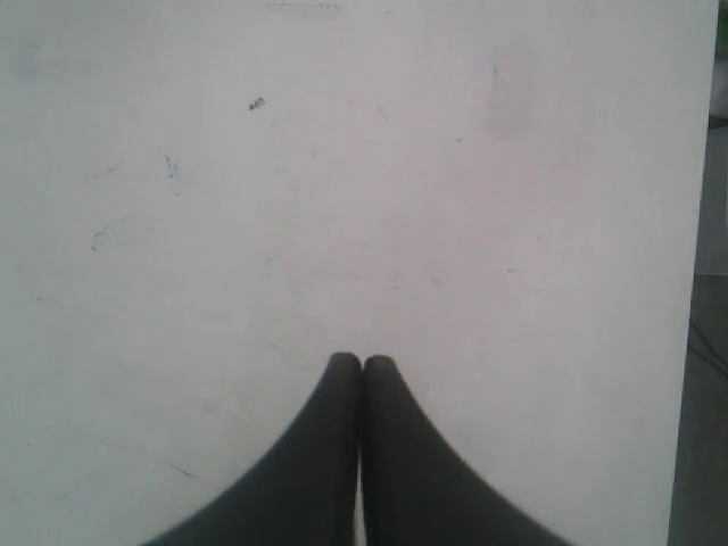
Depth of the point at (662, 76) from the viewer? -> The camera is 12.9 inches from the point at (662, 76).
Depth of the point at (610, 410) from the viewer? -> The camera is 11.9 inches from the point at (610, 410).
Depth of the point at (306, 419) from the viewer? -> The camera is 3.5 inches from the point at (306, 419).
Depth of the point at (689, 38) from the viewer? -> The camera is 13.3 inches from the point at (689, 38).
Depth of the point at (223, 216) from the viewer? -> The camera is 8.9 inches from the point at (223, 216).
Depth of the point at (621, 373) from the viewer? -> The camera is 12.1 inches from the point at (621, 373).
